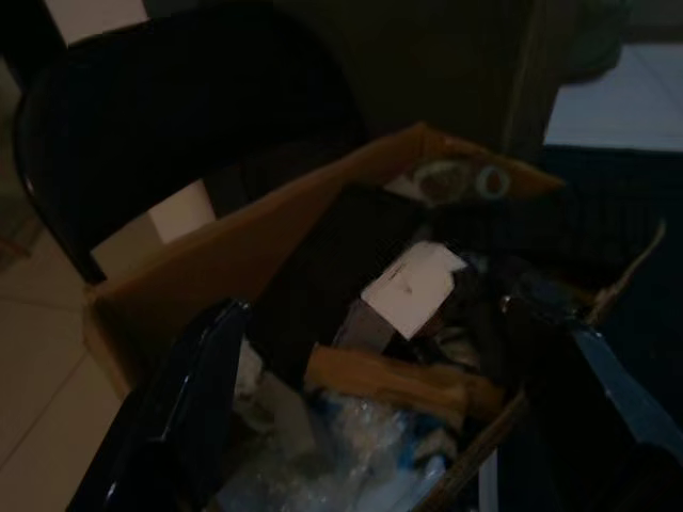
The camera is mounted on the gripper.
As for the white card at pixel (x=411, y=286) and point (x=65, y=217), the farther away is point (x=65, y=217).
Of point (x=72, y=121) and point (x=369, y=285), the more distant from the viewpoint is point (x=72, y=121).
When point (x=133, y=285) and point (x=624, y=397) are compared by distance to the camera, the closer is point (x=624, y=397).
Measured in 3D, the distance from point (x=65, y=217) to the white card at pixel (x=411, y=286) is 34.9 cm.
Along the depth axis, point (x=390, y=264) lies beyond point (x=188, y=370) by 30.2 cm.
